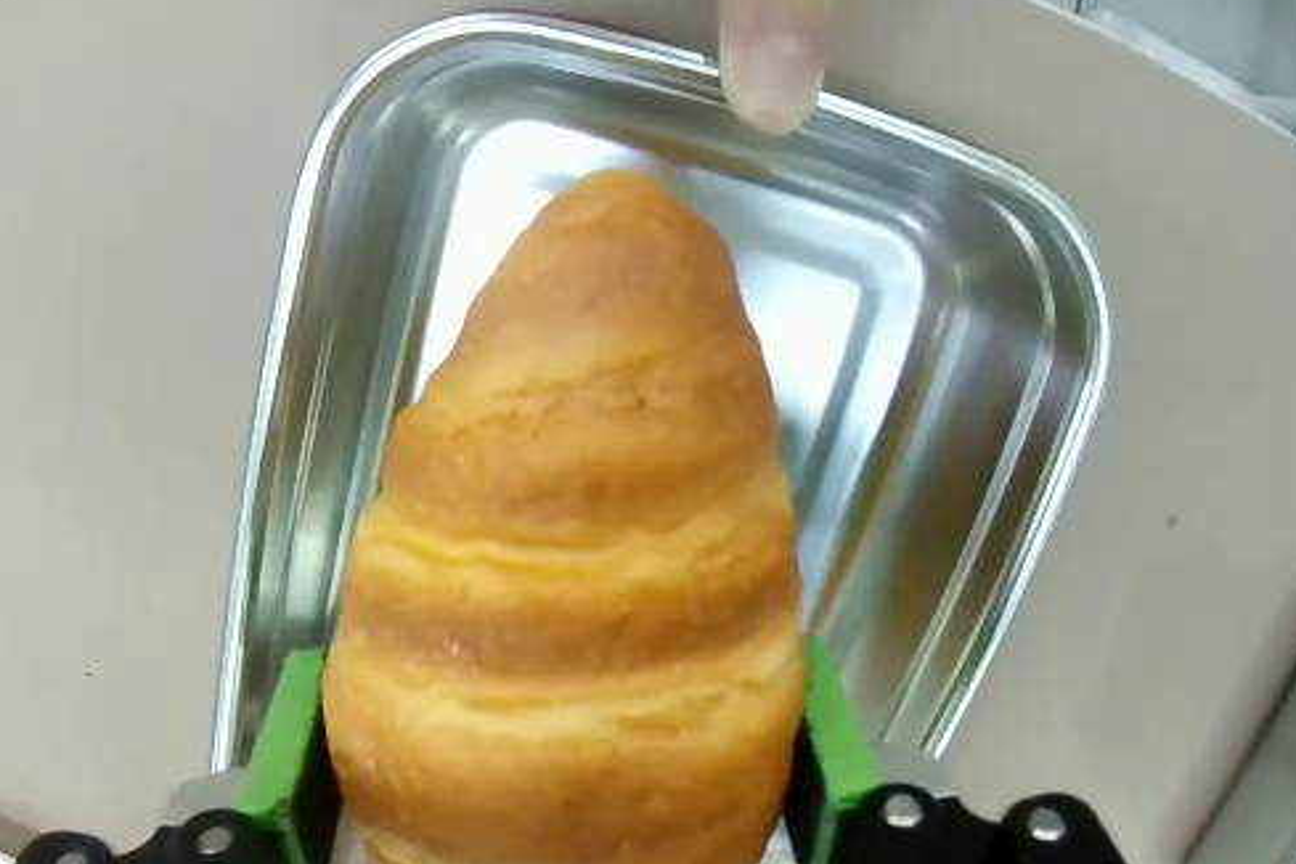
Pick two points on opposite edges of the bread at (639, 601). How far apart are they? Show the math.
Physical size ≈ 5.6 cm
Opposite edges: (350, 548), (798, 631)
Apparent size = √((798 − 350)² + (631 − 548)²) = 456 px
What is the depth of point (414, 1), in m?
0.17
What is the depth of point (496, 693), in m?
0.10
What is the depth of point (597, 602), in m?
0.10
